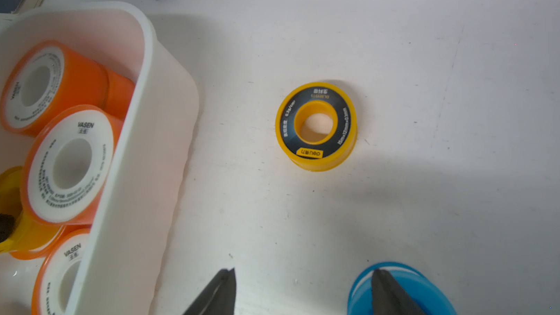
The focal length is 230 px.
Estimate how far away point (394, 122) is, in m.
0.162
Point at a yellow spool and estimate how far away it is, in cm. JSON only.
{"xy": [31, 235], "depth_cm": 16.3}
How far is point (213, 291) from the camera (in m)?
0.079
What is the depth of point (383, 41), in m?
0.178
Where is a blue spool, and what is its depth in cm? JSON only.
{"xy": [424, 293], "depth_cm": 11.6}
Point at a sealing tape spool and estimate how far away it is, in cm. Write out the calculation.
Location: (316, 154)
Edge pixels: (275, 126), (356, 126)
Size in pixels = 356 − 275 = 81 px
Physical size ≈ 5.4 cm
Depth = focal length × physical size / size in pixels = 230 × 5.4 / 81 = 15.3 cm
